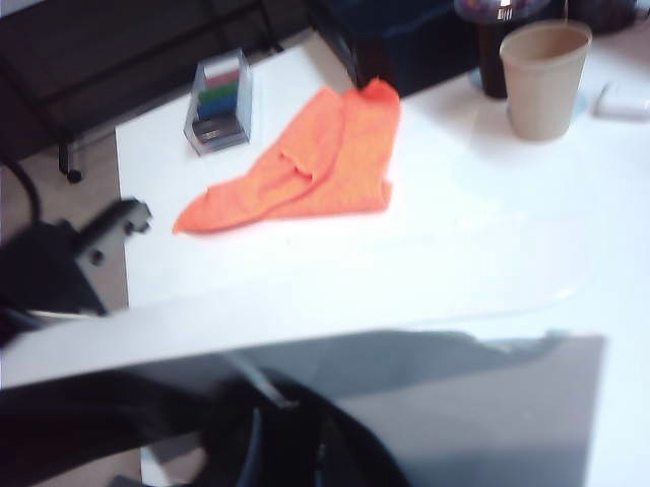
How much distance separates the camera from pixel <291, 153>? 21.8 inches.
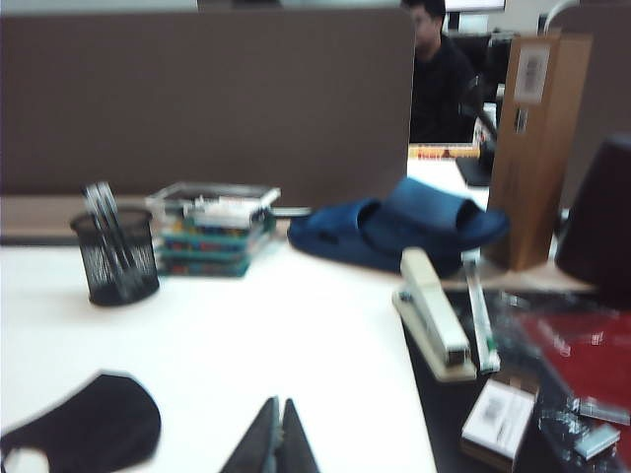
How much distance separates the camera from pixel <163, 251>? 24.8 inches.
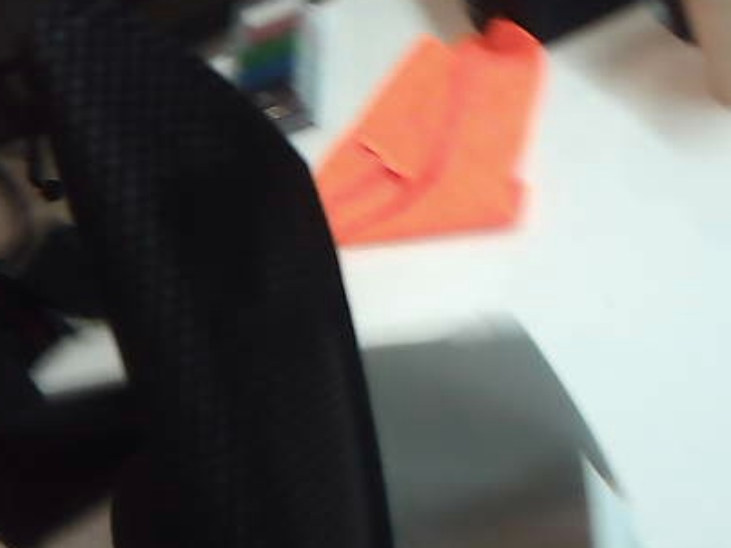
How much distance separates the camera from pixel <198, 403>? 3.0 inches.
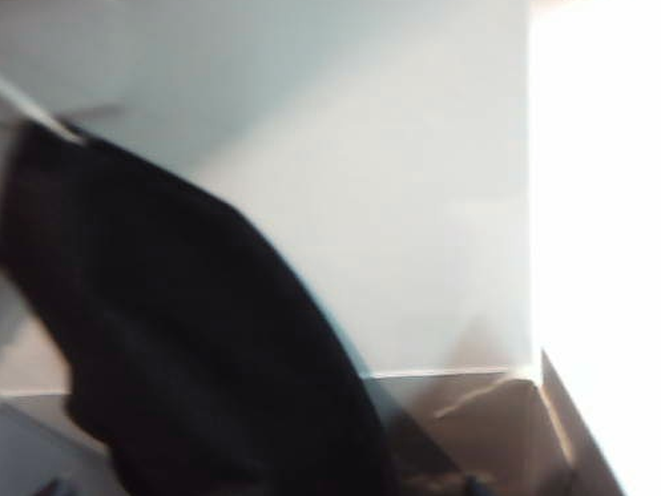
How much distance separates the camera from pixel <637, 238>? 12.2 inches.
